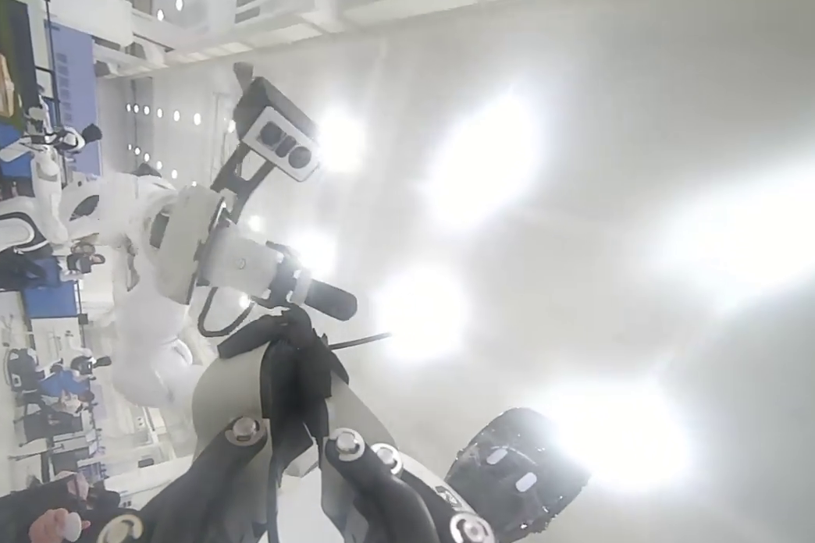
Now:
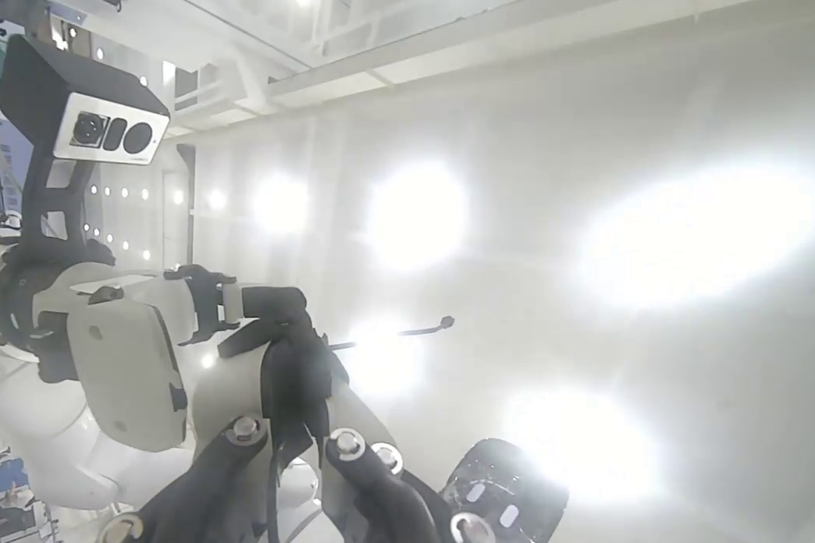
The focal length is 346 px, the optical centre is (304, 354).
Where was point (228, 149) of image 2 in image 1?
[287, 72]
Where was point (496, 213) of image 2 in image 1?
[578, 171]
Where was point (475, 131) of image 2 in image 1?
[574, 68]
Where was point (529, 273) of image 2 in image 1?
[601, 245]
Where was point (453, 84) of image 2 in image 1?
[559, 5]
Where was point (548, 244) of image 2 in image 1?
[632, 213]
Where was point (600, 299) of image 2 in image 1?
[678, 283]
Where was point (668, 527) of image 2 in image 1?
[689, 527]
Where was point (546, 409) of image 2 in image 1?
[585, 393]
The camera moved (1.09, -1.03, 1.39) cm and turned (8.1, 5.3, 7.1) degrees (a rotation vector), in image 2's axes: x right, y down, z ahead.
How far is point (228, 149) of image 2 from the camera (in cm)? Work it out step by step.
In image 1: (287, 72)
Lens distortion: small
Without the rotation = (287, 72) rotated by (-8.1, -5.3, -7.1) degrees = (229, 148)
Shift in x = 229 - 228 = 1 px, too small to triangulate
Depth by eye: about 607.7 cm
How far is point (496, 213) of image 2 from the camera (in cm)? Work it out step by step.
In image 1: (578, 171)
Lens distortion: small
Without the rotation = (578, 171) rotated by (-8.1, -5.3, -7.1) degrees = (496, 212)
Shift in y = 212 - 213 = -1 px, too small to triangulate
Depth by eye: about 365.1 cm
